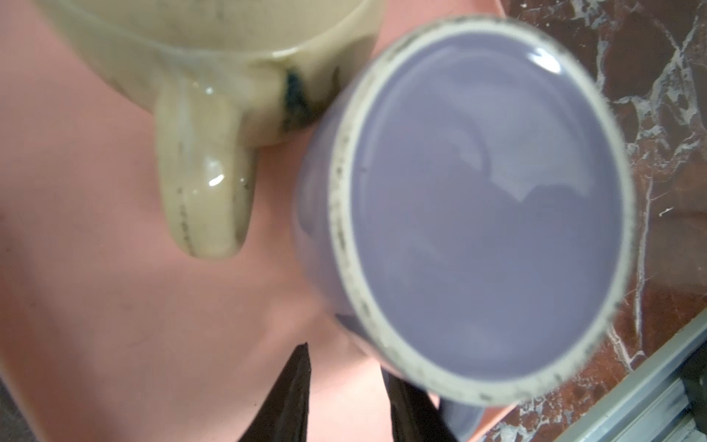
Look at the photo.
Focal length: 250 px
Q: Depth reading at the surface at [106, 244]? In m, please.
A: 0.106 m
Q: Using depth, how far is the surface at [586, 17] from the surface at [127, 247]? In m, please.
A: 0.315 m
Q: Could you estimate how far the surface at [278, 300] is from the camera? In m, please.
A: 0.122 m
Q: What is the direct line distance between the surface at [106, 244] and the surface at [248, 51]? In m, please.
A: 0.107 m
Q: Report the point-to-point distance between the surface at [278, 300] and the surface at [352, 372]. In m, please.
A: 0.052 m
Q: The surface at [248, 51] — depth? In m, please.
A: 0.054 m
Q: So how far away from us is the surface at [127, 247] in this picture? In m, please.
A: 0.107 m
